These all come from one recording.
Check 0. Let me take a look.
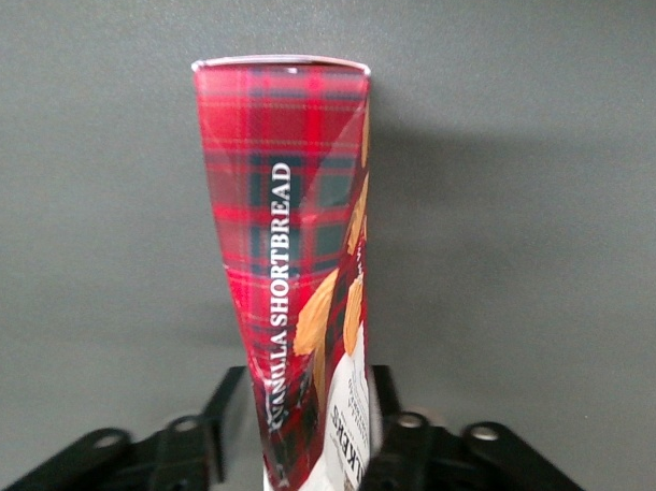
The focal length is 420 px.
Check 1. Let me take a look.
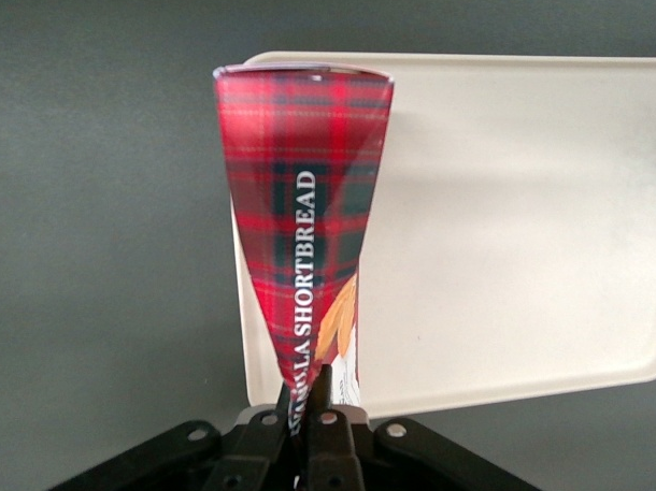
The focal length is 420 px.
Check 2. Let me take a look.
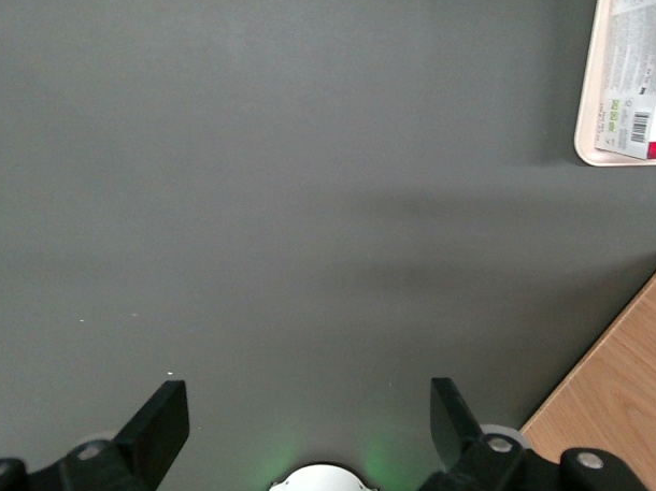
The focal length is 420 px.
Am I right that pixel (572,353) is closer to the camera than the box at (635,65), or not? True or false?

False

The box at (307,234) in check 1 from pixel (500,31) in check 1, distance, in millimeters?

256 millimeters

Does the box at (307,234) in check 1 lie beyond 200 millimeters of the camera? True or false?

False

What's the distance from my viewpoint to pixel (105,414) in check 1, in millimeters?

307 millimeters

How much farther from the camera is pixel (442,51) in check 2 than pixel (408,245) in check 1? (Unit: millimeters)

158 millimeters

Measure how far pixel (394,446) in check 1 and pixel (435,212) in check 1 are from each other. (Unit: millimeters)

225 millimeters

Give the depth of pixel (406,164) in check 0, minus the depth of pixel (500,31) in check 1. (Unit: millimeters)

-80 millimeters

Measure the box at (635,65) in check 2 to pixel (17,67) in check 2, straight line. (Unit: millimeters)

692 millimeters

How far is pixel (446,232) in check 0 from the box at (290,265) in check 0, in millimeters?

130 millimeters

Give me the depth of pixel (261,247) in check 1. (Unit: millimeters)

109 millimeters

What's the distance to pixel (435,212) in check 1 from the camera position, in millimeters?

304 millimeters

